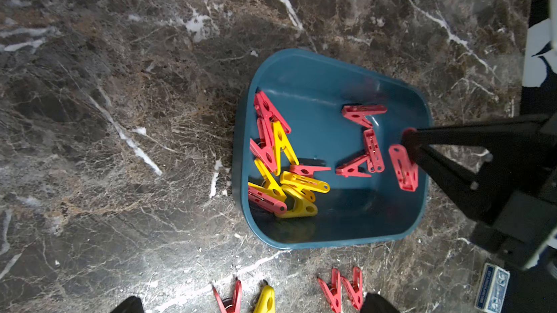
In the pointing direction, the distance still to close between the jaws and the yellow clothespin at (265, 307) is 10.4cm.
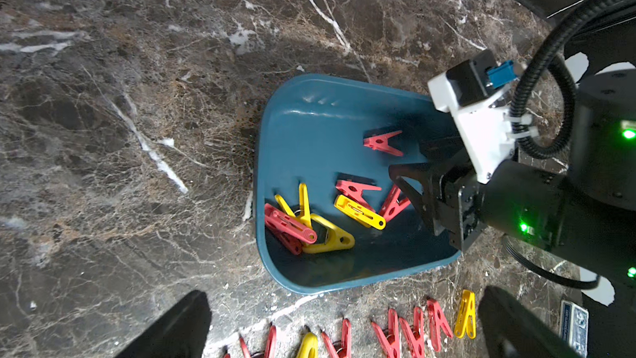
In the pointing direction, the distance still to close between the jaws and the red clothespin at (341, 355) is 9.8cm.
